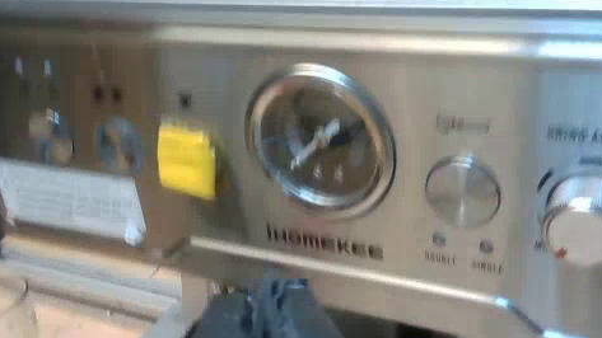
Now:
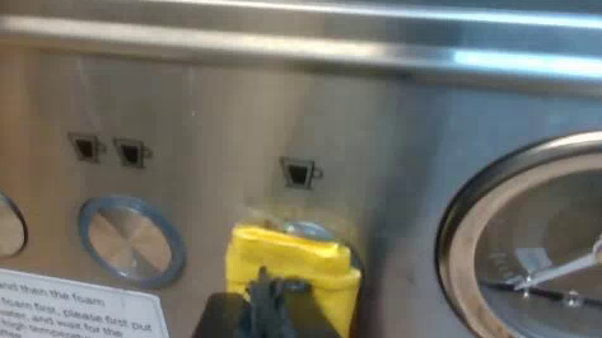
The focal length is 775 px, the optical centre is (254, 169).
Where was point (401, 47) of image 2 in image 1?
[256, 37]
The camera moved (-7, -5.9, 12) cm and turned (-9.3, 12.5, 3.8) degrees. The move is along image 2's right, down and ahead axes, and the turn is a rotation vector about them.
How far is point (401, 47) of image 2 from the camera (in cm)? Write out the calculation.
Same point in image 1: (256, 37)
Lens distortion: small
Corrected for the turn = (256, 37) rotated by (9.3, -12.5, -3.8) degrees = (66, -97)
Shift in x = 66 - 401 = -335 px
Pixels from centre = 66 - 254 = -188 px
Depth = (focal length * move right - pixels from centre * move ahead) / shift = (775 * (-7) - (-188) * 12) / (-335) = (-5425 - (-2256)) / (-335) = -3169 / (-335) = 9.5 cm
